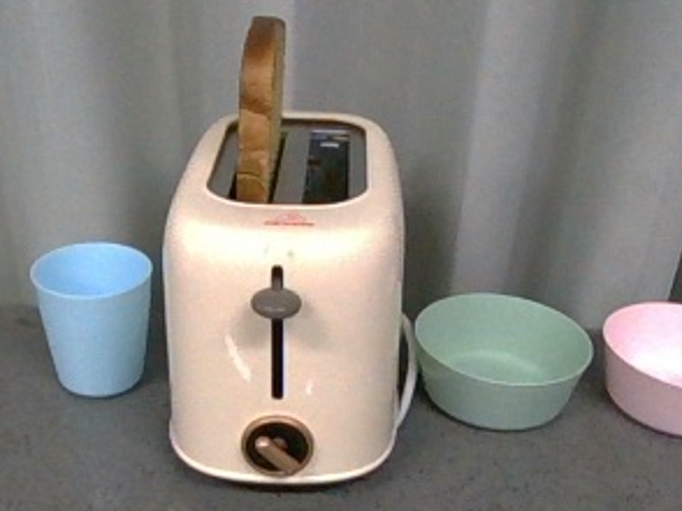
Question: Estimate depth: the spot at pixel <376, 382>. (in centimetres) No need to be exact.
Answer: The camera is 50 cm from the spot at pixel <376, 382>.

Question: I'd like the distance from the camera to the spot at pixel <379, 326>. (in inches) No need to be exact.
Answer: That's 19 in.

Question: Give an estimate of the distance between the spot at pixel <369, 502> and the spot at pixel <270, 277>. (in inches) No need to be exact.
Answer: 6 in

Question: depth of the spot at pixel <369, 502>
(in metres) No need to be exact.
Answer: 0.53 m or so.

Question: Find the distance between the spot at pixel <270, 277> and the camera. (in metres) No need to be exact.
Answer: 0.46 m or so.

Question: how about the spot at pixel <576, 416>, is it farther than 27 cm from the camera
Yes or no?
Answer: Yes.

